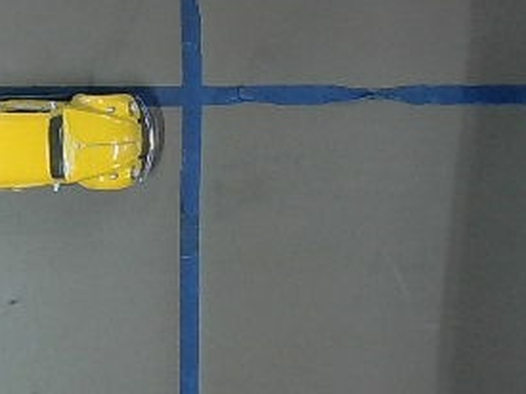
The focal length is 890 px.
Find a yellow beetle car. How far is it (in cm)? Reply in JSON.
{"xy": [92, 140], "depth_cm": 42.7}
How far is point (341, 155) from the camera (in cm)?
45.6
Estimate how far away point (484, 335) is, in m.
0.469
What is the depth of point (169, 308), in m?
0.469
